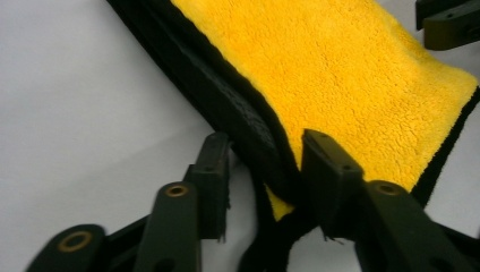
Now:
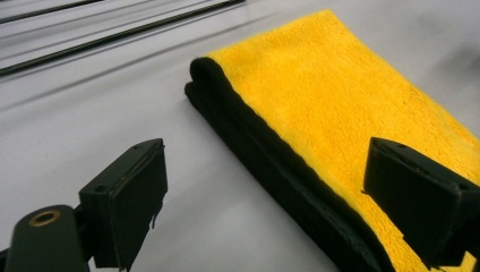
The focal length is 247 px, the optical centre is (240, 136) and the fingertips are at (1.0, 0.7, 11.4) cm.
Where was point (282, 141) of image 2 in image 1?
[194, 29]
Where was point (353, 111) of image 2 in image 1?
[286, 11]
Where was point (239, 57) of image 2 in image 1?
out of view
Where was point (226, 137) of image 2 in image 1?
[135, 28]
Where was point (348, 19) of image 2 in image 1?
out of view
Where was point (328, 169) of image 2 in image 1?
[244, 63]
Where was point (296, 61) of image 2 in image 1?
out of view
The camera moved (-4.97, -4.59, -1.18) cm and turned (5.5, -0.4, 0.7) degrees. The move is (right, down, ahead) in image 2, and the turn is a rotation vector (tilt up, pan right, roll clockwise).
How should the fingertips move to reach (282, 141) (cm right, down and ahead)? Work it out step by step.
In image 1: (194, 29)
Lens distortion: small
Without the rotation = (194, 29) rotated by (-5.5, 0.4, -0.7) degrees = (196, 57)
Parallax in x = 196 - 282 = -86 px
Pixels from centre = 196 - 240 = -44 px
Depth = (focal length × move right - pixels from centre × move ahead) / parallax = (247 × (-4.97) - (-44) × (-1.18)) / (-86) = (-1227.59 - 51.92) / (-86) = -1279.51 / (-86) = 14.9 cm
Right of the camera = (x - centre x) × depth / focal length = (282 - 240) × 14.9 / 247 = 2.5 cm
Down from the camera = (y - centre y) × depth / focal length = (141 - 136) × 14.9 / 247 = 0.3 cm
Offset = (right, down, depth) - fingertips = (2.5, 0.3, 14.9) - (1.0, 0.7, 11.4) = (1.5, -0.4, 3.5) cm
Is that point where the fingertips would close? no
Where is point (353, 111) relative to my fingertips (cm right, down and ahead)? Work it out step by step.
In image 1: (286, 11)
Lens distortion: small
Without the rotation = (286, 11) rotated by (-5.5, 0.4, -0.7) degrees = (284, 39)
Parallax in y = 39 - 111 = -72 px
Pixels from centre = 39 - 136 = -97 px
Depth = (focal length × move down - pixels from centre × move ahead) / parallax = (247 × (-4.59) - (-97) × (-1.18)) / (-72) = (-1133.73 - 114.46) / (-72) = -1248.19 / (-72) = 17.3 cm
Right of the camera = (x - centre x) × depth / focal length = (353 - 240) × 17.3 / 247 = 7.9 cm
Down from the camera = (y - centre y) × depth / focal length = (111 - 136) × 17.3 / 247 = -1.8 cm
Offset = (right, down, depth) - fingertips = (7.9, -1.8, 17.3) - (1.0, 0.7, 11.4) = (6.9, -2.5, 5.9) cm
Is that point where the fingertips would close? no
